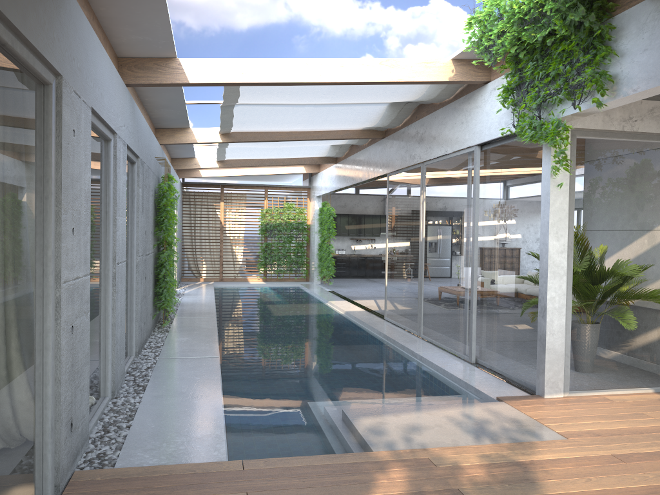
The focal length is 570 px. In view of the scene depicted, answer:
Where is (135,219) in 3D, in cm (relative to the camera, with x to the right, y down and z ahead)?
(-238, -34, 699)

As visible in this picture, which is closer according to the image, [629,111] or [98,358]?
[98,358]

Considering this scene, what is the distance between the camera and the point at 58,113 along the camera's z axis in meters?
3.34

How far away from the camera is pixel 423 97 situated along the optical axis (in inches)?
312

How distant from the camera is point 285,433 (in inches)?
187

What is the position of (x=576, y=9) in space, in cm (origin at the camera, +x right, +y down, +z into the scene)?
(198, -191, 459)

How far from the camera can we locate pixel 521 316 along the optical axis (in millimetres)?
6207

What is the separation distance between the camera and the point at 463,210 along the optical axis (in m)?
7.48

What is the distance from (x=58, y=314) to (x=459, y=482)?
268cm

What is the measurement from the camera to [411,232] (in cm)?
939

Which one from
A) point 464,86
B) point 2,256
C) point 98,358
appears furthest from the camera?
point 464,86

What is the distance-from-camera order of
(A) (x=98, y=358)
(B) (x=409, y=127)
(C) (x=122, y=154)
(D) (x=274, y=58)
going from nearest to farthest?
(A) (x=98, y=358) → (C) (x=122, y=154) → (D) (x=274, y=58) → (B) (x=409, y=127)

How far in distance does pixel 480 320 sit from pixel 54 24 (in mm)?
5670

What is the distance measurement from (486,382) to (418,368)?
1031 mm

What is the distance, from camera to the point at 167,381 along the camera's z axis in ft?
19.7

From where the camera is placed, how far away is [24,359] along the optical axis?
2949 mm

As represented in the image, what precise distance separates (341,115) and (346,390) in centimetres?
485

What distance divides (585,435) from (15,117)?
14.8ft

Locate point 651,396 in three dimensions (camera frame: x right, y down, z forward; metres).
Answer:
(3.23, 1.49, 5.74)

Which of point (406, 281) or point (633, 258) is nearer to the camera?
point (633, 258)

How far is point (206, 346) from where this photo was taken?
25.8 feet

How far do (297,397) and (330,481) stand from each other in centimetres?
215

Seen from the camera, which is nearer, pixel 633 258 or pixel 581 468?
pixel 581 468
